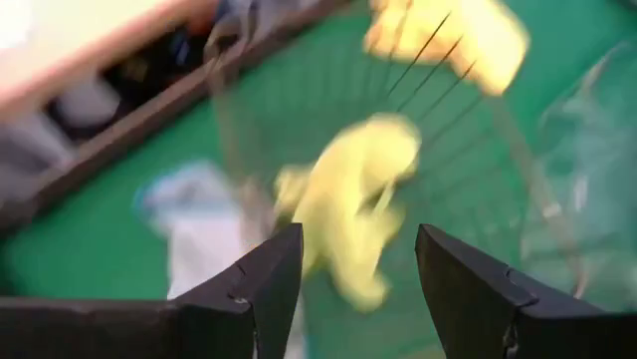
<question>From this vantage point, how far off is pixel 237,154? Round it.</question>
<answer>Approximately 0.37 m.</answer>
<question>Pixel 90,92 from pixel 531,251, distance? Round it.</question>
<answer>Approximately 0.55 m.</answer>
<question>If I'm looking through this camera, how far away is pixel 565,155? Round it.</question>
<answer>Approximately 0.40 m.</answer>
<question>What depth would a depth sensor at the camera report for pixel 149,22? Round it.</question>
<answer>Approximately 0.40 m.</answer>
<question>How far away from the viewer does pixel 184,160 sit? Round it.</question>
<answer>Approximately 0.36 m.</answer>
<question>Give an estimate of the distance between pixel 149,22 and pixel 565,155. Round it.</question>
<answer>Approximately 0.54 m.</answer>
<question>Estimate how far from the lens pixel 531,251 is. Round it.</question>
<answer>Approximately 0.36 m.</answer>
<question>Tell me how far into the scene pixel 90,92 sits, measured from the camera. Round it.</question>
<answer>Approximately 0.39 m.</answer>
